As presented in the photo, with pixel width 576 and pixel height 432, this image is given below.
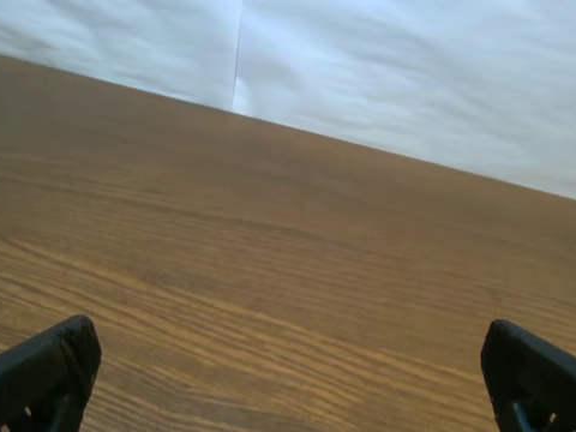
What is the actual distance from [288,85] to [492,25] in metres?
0.29

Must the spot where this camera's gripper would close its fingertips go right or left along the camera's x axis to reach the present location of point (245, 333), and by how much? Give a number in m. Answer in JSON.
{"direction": "left", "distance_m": 0.033}

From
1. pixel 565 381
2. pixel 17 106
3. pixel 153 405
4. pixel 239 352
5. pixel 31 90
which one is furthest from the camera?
pixel 31 90

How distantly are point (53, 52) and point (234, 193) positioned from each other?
0.48 m

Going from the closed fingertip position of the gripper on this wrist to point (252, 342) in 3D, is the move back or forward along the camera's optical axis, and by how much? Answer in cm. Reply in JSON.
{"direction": "forward", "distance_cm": 19.2}

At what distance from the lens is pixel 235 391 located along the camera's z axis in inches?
10.09

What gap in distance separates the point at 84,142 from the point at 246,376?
14.87 inches

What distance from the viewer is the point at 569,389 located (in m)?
0.07

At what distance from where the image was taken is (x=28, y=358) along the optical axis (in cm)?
7.6

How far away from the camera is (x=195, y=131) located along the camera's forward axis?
1.877 ft

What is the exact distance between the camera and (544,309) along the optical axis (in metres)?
0.38

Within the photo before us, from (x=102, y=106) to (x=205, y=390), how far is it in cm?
48.8

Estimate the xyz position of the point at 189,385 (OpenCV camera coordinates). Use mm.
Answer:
(-64, 111, 254)

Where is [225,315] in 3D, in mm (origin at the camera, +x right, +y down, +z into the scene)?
(-49, 78, 308)

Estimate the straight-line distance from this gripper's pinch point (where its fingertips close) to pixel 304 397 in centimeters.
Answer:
18.7

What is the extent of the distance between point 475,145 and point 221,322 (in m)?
0.48

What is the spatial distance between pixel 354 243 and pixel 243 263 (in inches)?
4.93

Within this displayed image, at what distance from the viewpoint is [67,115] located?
1.790ft

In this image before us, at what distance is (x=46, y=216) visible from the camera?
0.37m

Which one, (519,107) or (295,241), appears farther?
(519,107)

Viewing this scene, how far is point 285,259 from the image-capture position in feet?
1.23

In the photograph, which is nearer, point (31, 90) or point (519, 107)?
point (519, 107)

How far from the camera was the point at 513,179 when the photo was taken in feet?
2.00

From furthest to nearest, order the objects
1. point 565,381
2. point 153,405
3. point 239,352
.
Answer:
point 239,352 > point 153,405 > point 565,381

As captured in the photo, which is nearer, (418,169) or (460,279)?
(460,279)

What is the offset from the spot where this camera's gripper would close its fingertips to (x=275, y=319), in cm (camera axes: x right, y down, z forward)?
(-1.1, 5.2, 21.5)

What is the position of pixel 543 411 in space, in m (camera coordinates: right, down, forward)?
(0.050, 0.039, 0.076)
